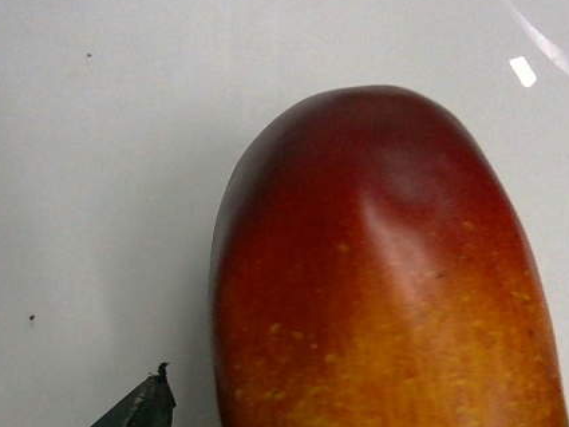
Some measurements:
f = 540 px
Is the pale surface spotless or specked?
Specked with a few dark bits
distance from camera to the mango at <395, 355>?
2.7 in.
How far is pixel <533, 311> from me, looking through this camera?
3.0 in.
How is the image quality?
Slightly grainy and soft, with glare
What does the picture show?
A close-up of a smooth, shiny, oblong object, dark red at one end and fading to speckled orange, on a pale surface, with a dark pointed tip at the lower left.
How far apart, point to point, are pixel <297, 395> and pixel <308, 62>?
5.0 in.
What's the straight distance from pixel <139, 157> over to the mango at <395, 355>?
4.1 in.
